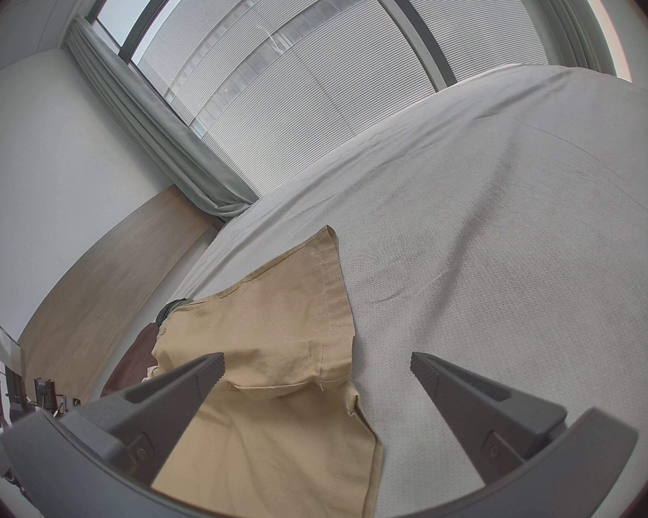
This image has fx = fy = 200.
Depth of the spot at (370, 352) from the viewer, in mm?
Answer:
141
Depth of the spot at (194, 161) from the viewer, in mm?
Answer:
1010
Depth of the spot at (357, 245) from the viewer, in mm?
Answer:
246
Depth of the spot at (336, 405) from the viewer, in mm?
Answer:
118
Depth of the spot at (439, 92) from the viewer, in mm?
Answer:
637
Depth of the spot at (236, 295) from the viewer, in mm?
Answer:
338
I want to know how far the spot at (416, 331) is from the camera. Report lengths in mm.
Answer:
130
Taking depth into account, what's the distance between the spot at (194, 161) and the spot at (336, 405), in mm?
Answer:
1389
